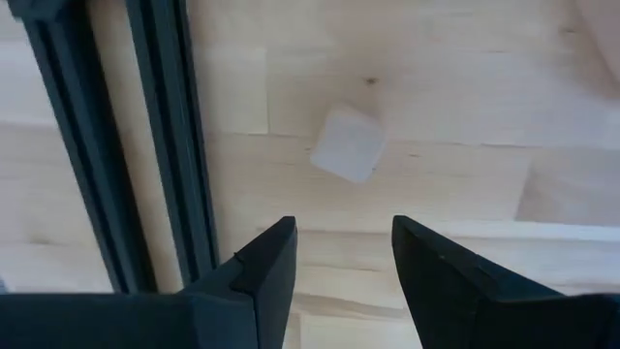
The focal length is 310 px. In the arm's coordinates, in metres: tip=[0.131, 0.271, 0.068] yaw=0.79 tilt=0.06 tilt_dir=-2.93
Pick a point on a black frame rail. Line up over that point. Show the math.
Black frame rail: pixel (166, 145)
Spot straight below the gripper: (337, 165)
Gap right in the image ≈ -0.098 m
Gap up in the image ≈ 0.015 m
Image right, in the arm's axes = (cos(yaw), sin(yaw)) = (cos(0.79), sin(0.79)) = (0.704, 0.710)
Image up, in the arm's axes = (-sin(yaw), cos(yaw)) = (-0.710, 0.704)
Move = gap right × image right + gap up × image up = -0.098 × (0.704, 0.710) + 0.015 × (-0.710, 0.704) = (-0.080, -0.059) m
Goal = tip + move = (0.131, 0.271) + (-0.080, -0.059) = (0.051, 0.212) m
Length of the move = √((-0.080)² + (-0.059)²) = 0.099 m
Lined up before moving (within 0.02 m)? 0.099 ≥ 0.02, so no
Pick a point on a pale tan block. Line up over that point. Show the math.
Pale tan block: pixel (350, 143)
Spot straight below the gripper: (337, 165)
Gap right in the image ≈ 0.007 m
Gap up in the image ≈ 0.014 m
Image right, in the arm's axes = (cos(yaw), sin(yaw)) = (cos(0.79), sin(0.79)) = (0.704, 0.710)
Image up, in the arm's axes = (-sin(yaw), cos(yaw)) = (-0.710, 0.704)
Move = gap right × image right + gap up × image up = 0.007 × (0.704, 0.710) + 0.014 × (-0.710, 0.704) = (-0.005, 0.015) m
Goal = tip + move = (0.131, 0.271) + (-0.005, 0.015) = (0.126, 0.286) m
Length of the move = √((-0.005)² + 0.015²) = 0.016 m
Lined up before moving (within 0.02 m)? 0.016 < 0.02, so yes
